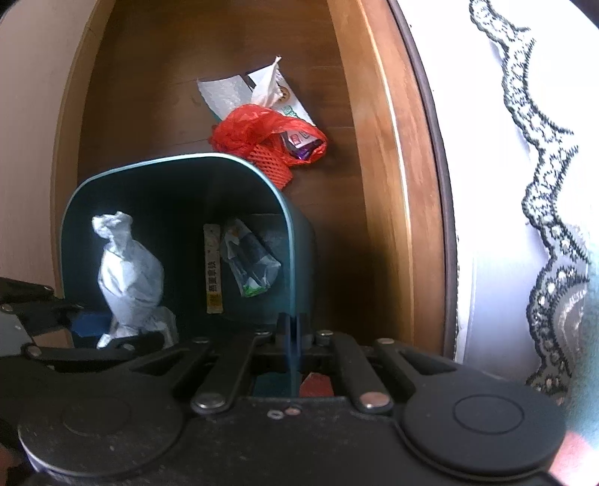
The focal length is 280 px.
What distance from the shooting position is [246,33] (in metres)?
0.384

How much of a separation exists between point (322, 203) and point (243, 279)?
16.1 centimetres

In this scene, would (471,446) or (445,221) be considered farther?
(445,221)

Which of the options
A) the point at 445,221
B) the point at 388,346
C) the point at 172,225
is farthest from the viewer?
the point at 172,225

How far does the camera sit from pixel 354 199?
40.0 cm

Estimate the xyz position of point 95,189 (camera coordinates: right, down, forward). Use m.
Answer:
(-0.139, -0.043, 0.150)

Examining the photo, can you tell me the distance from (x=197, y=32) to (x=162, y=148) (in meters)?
0.252

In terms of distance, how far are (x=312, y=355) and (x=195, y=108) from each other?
443 mm

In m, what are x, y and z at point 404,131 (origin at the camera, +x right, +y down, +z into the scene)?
(0.072, -0.082, 0.167)

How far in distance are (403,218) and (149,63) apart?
0.530 metres

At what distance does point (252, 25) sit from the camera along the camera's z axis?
0.382 metres

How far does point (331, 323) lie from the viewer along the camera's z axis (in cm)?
40.9

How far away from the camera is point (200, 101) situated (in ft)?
1.286

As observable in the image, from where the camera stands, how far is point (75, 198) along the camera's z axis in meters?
0.144

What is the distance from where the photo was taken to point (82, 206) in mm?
155

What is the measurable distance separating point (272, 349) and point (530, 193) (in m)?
0.105

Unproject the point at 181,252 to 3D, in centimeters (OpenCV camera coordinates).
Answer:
(-12.8, 0.0, 28.6)

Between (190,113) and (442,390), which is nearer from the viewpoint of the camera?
(442,390)

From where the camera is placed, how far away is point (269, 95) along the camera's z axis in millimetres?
325

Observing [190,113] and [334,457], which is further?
[190,113]

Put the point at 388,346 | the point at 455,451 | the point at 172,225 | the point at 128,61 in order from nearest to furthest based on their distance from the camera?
the point at 455,451, the point at 388,346, the point at 172,225, the point at 128,61

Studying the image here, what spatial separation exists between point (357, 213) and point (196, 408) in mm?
379

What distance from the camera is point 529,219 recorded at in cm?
6.8
